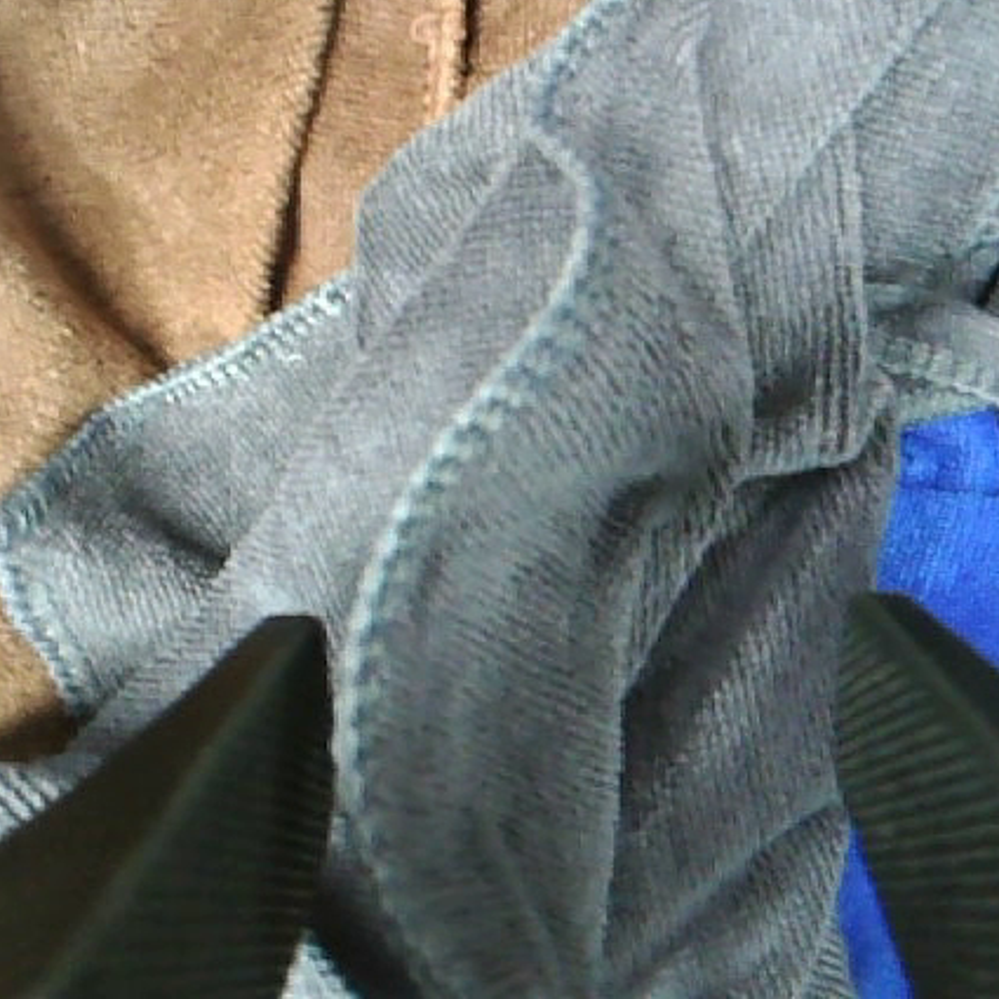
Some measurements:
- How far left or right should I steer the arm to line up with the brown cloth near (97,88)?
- Left by 6.3 centimeters
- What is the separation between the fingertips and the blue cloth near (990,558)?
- About 8.0 centimeters
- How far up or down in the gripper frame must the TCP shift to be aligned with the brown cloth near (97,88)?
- Up by 5.4 centimeters
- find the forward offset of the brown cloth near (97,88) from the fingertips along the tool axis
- About 6.2 centimeters
